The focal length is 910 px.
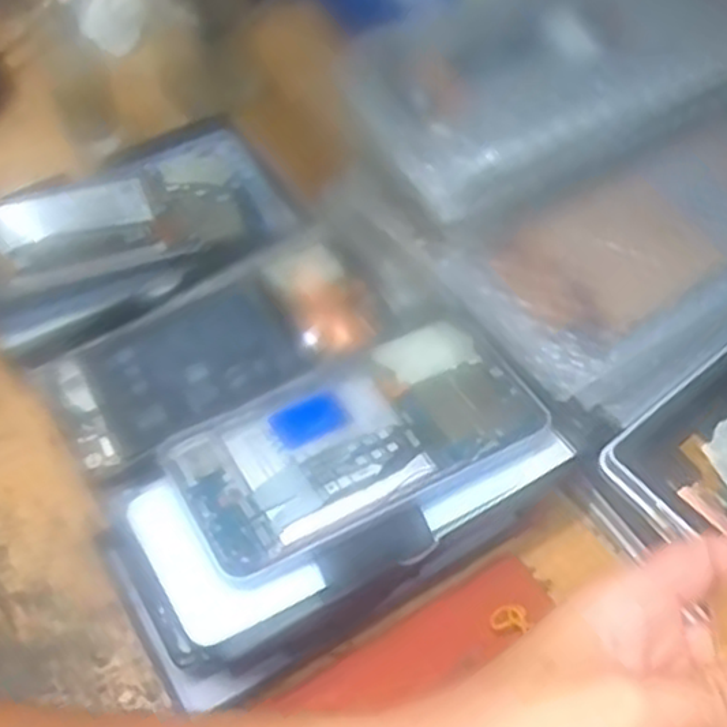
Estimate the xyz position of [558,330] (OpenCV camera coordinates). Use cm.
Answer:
(7.9, -1.3, 37.0)

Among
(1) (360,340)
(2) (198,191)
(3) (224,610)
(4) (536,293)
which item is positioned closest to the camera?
(3) (224,610)

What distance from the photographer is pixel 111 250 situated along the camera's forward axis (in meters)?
0.460

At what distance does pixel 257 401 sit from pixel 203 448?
33mm

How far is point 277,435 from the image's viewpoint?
384 millimetres

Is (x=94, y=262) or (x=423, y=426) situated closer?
(x=423, y=426)

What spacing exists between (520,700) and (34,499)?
0.254 metres

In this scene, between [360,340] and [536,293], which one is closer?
[536,293]

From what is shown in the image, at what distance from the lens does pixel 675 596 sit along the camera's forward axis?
11.47 inches

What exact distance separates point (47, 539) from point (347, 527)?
5.56 inches

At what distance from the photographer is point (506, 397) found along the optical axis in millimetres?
405

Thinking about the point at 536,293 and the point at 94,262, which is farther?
the point at 94,262

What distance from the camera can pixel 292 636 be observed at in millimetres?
359

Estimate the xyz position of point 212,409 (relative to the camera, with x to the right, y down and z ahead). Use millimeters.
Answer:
(-66, 20, 397)

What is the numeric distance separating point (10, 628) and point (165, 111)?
343 mm

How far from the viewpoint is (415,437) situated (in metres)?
0.390

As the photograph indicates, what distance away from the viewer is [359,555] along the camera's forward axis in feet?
1.185

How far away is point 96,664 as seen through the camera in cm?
37.3

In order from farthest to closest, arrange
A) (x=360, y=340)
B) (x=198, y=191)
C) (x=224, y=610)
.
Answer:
(x=198, y=191) → (x=360, y=340) → (x=224, y=610)

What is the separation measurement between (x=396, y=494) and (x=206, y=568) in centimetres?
8.2

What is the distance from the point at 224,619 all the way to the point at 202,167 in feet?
0.868

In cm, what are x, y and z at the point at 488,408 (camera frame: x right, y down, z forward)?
(5.5, 2.0, 40.2)

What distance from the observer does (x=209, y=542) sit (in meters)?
0.354
